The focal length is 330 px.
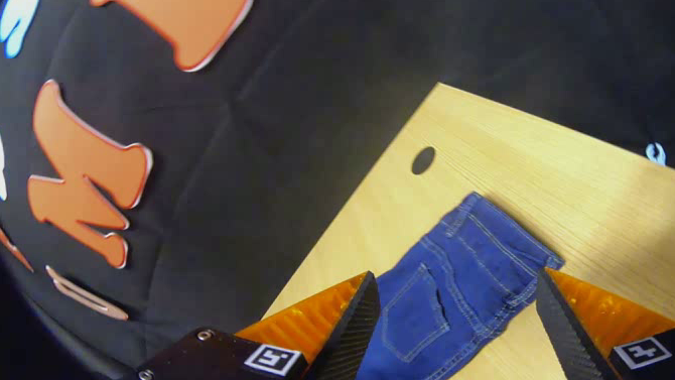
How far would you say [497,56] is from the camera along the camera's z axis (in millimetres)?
518

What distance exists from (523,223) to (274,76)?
43.6cm

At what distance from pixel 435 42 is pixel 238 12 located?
1.193 ft

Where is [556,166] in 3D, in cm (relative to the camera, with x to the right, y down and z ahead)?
(21.3, -2.0, 26.3)

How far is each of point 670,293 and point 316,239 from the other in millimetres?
632

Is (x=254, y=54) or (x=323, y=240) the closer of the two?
(x=254, y=54)

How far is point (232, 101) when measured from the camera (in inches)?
19.60

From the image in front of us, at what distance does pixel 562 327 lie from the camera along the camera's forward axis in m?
0.085

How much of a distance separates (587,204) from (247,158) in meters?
0.513

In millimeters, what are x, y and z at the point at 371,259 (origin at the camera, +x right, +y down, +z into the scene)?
(47, 122, 491)

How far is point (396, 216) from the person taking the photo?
0.484 metres

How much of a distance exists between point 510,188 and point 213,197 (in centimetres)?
50.3

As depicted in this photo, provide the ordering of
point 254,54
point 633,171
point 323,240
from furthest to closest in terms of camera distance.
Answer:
point 323,240, point 254,54, point 633,171

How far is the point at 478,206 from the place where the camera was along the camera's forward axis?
305mm

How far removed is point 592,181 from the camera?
22.0 centimetres

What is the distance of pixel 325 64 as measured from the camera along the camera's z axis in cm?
50.2

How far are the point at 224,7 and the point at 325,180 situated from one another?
396 millimetres

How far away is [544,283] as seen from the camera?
0.112 meters

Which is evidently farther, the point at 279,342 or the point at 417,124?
the point at 417,124

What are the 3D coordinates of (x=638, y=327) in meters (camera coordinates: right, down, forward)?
(0.085, 0.057, 0.060)

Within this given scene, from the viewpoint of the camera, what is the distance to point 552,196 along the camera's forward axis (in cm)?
25.6

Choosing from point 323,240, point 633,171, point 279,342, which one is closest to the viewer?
point 279,342

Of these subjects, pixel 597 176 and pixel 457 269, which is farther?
pixel 457 269
